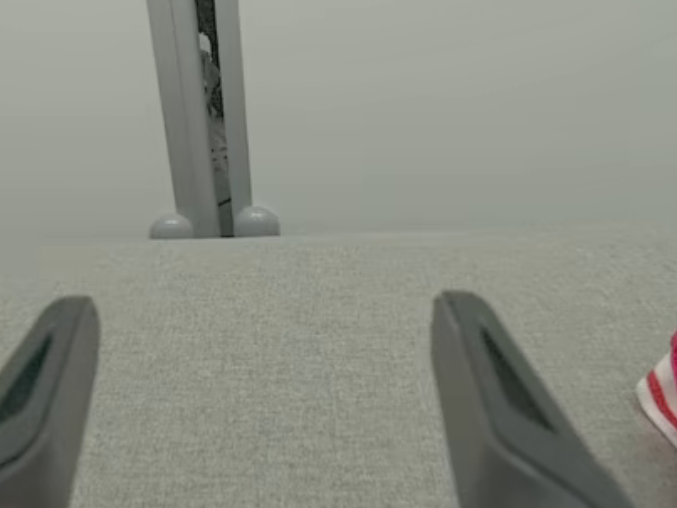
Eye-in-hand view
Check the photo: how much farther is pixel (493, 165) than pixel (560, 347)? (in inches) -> Approx. 15.1 inches.
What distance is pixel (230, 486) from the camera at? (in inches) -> Approx. 9.7 inches.
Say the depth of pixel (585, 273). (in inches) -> Approx. 14.7 inches.
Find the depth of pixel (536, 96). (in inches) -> Approx. 26.5 inches.
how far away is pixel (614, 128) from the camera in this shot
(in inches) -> Approx. 27.1 inches.
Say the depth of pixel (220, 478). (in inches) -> Approx. 9.8 inches.
